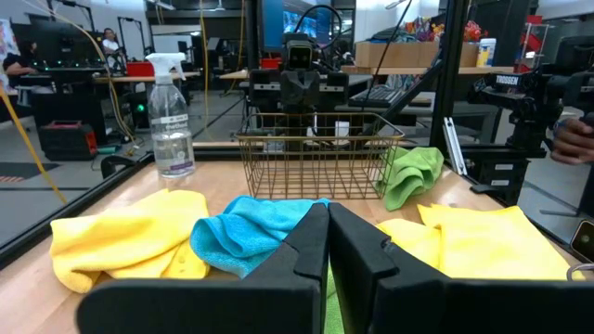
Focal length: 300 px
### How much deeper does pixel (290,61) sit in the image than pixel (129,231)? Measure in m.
0.197

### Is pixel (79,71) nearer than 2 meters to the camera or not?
no

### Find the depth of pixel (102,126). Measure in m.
3.835

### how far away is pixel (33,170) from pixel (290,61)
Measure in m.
3.858

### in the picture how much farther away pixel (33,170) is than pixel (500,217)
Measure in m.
2.729

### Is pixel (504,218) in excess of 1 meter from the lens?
no

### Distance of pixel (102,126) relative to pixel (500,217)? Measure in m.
4.457

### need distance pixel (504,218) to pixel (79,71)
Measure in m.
4.653

